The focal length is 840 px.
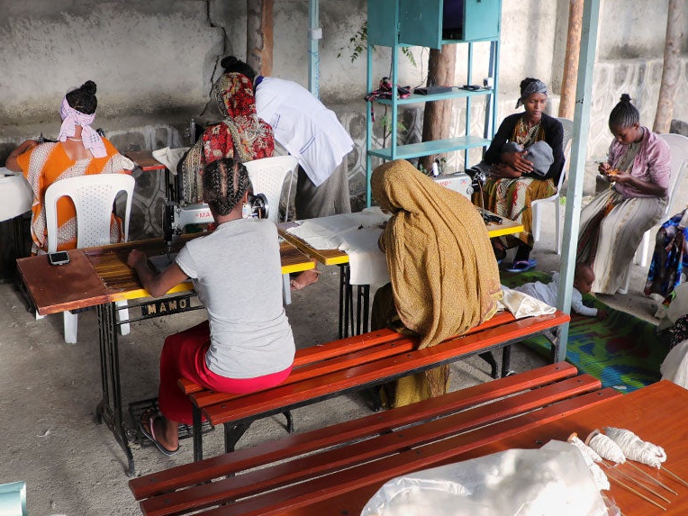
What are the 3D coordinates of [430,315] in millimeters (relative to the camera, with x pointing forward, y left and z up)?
(3663, -382, -252)

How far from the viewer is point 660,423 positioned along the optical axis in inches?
102

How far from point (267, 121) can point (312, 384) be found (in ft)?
9.61

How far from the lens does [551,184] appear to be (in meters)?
5.82

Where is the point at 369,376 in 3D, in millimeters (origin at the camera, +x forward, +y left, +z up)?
(3446, -107, -485)

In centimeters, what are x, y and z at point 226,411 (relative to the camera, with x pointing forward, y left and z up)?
(315, 43, -57)

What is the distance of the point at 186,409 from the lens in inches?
141

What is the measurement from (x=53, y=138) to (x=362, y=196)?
9.16 feet

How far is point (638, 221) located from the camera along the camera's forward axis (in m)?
5.20

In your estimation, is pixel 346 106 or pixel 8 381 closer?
pixel 8 381

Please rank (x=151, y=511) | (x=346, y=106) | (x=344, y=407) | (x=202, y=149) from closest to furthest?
(x=151, y=511) < (x=344, y=407) < (x=202, y=149) < (x=346, y=106)

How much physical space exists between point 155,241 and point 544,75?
5.94 meters

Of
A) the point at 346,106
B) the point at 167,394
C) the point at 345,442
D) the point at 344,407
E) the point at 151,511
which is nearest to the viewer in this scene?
the point at 151,511

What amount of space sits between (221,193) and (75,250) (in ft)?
3.92

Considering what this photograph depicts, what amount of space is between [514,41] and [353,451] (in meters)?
6.59

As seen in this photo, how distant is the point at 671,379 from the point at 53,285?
2.78 meters

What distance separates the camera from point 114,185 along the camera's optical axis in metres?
4.85

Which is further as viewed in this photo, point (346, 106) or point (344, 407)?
point (346, 106)

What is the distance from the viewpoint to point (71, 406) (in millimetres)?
4286

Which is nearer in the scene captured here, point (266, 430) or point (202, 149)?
point (266, 430)

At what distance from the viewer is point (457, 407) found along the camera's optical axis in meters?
3.11

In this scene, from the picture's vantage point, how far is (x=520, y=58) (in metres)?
8.58

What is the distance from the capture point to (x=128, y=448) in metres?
3.76
